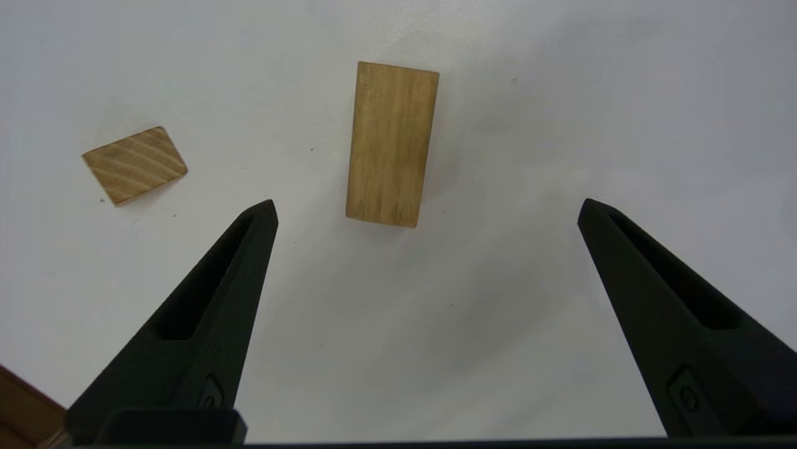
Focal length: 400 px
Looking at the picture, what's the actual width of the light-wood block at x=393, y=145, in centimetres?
around 2.9 cm

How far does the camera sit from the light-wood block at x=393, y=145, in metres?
around 0.150 m

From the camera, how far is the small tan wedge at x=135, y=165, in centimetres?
around 18.1 cm

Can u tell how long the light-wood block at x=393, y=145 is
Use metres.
around 0.058 m

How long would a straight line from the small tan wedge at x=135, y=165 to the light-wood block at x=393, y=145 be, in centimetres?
around 12.2 cm

